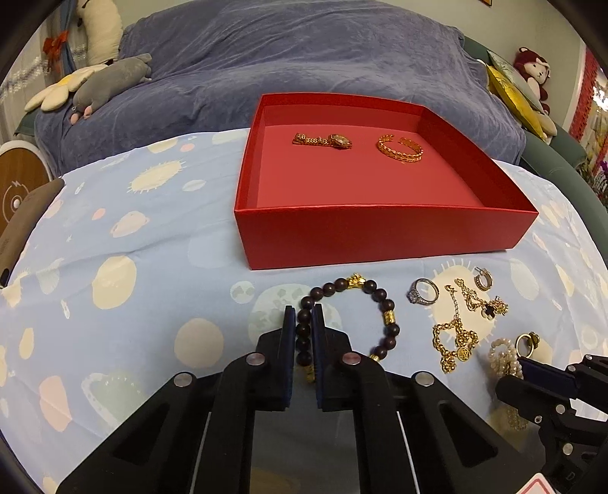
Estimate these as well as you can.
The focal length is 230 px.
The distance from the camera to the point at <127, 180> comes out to 20.8 cm.
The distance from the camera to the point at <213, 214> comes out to 17.4 cm.
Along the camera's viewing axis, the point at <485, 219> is 12.6 cm out.
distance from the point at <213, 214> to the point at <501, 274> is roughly 24.8 cm
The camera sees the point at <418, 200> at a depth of 19.8 cm.
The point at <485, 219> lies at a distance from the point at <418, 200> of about 7.9 cm.
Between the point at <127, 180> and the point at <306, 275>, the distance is 24.0 cm.
